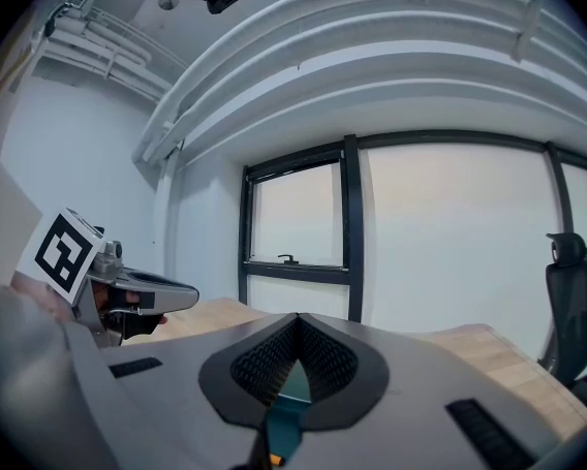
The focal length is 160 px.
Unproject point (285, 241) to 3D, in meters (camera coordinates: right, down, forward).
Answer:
(-0.054, 0.043, 1.077)

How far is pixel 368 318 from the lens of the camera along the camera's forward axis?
0.79 metres

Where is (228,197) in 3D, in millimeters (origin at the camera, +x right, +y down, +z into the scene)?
(-478, -274, 1098)

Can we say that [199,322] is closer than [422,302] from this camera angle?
Yes

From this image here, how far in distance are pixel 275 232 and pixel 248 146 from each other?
0.64 metres

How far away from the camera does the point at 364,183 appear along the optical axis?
83.9 cm

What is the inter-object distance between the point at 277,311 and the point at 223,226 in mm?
716

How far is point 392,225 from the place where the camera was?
773mm

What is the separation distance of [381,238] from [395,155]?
51.0cm

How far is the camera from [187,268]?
1167 millimetres

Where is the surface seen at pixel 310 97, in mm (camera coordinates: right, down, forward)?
(87, -783, 716)

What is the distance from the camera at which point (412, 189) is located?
720mm

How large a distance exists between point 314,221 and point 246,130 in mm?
779

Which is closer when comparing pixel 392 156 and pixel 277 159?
pixel 392 156

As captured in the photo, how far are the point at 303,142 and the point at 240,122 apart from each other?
1.586 feet

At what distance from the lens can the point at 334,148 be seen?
895 millimetres

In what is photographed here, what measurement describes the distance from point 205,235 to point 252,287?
532 millimetres

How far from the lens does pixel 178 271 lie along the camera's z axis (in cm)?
126.9

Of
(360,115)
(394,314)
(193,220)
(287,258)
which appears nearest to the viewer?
(360,115)

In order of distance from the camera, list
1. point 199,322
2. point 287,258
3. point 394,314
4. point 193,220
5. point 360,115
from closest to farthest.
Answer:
point 199,322
point 360,115
point 394,314
point 287,258
point 193,220

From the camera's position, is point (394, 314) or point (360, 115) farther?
point (394, 314)

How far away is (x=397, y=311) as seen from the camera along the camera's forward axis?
720 millimetres

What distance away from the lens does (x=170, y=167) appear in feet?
3.79
